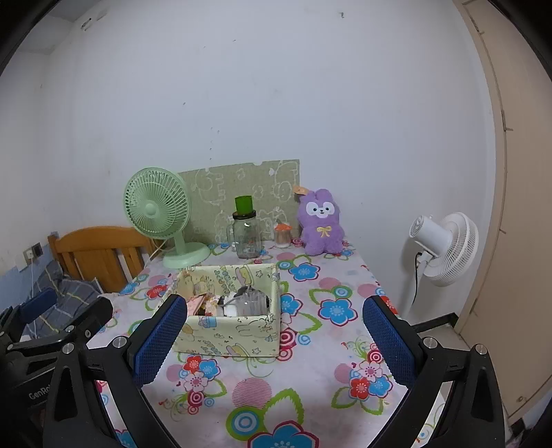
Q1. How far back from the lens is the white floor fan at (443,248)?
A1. Depth: 0.576 m.

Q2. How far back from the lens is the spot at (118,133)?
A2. Depth: 0.624 m.

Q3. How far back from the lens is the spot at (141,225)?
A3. Depth: 0.536 m.

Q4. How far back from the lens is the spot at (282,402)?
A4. Depth: 0.229 m.

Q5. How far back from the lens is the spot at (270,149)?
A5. Depth: 0.672 m.

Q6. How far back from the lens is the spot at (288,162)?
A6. Depth: 0.689 m.

